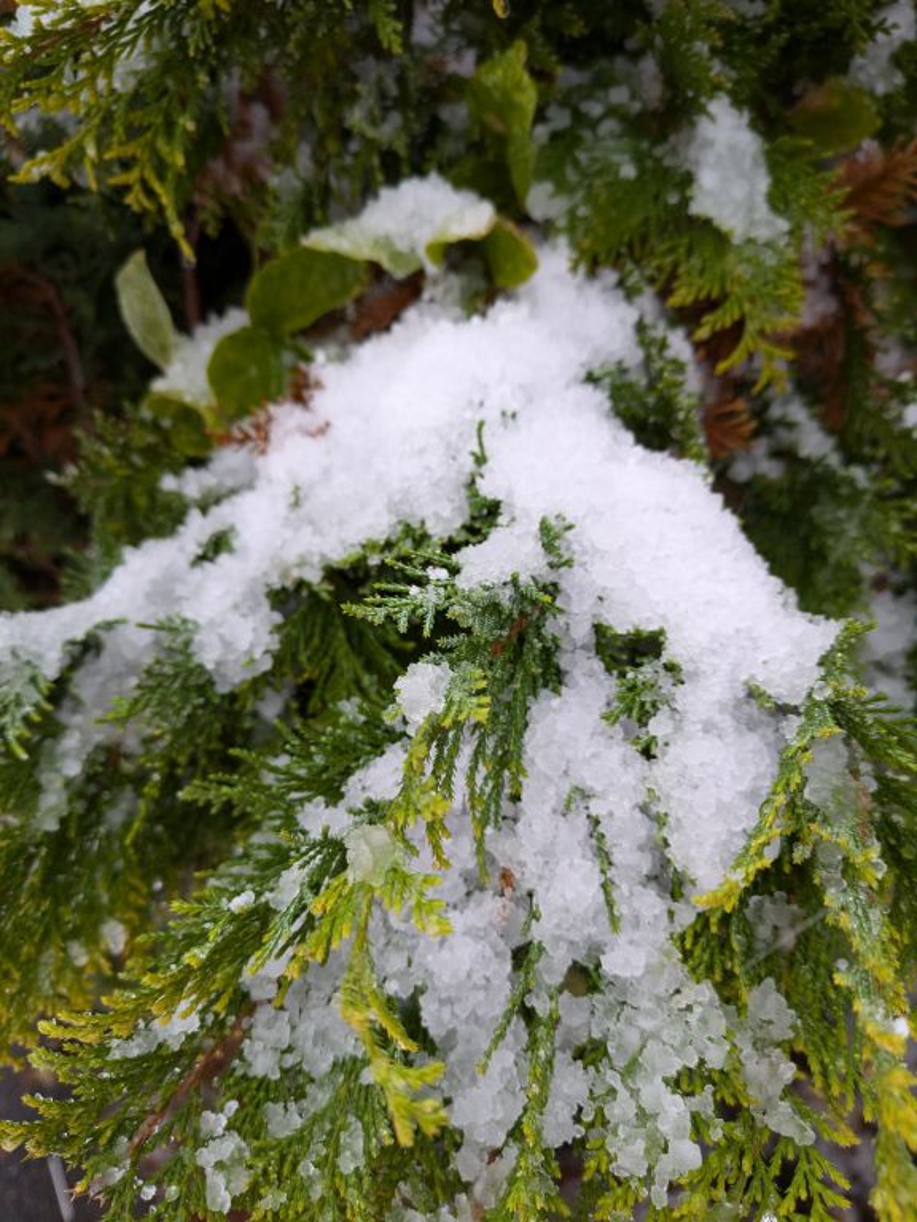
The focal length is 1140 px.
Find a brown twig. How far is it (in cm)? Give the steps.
Location: (195, 1079)
Edge pixels: (128, 1151), (253, 1007)
Span in pixels = √((253 − 128)² + (1151 − 1007)²) = 191 px
Physical span ≈ 4.3 cm
Depth = focal length × physical span ÷ span in pixels = 1140 × 4.3 ÷ 191 = 25.7 cm
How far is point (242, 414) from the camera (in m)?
0.317
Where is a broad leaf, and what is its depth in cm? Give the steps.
Location: (301, 288)
Edge pixels: (249, 311), (363, 264)
Span in pixels = √((363 − 249)² + (311 − 264)²) = 123 px
Physical span ≈ 3.3 cm
Depth = focal length × physical span ÷ span in pixels = 1140 × 3.3 ÷ 123 = 30.6 cm
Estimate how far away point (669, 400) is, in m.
0.291
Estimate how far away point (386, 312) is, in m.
0.318
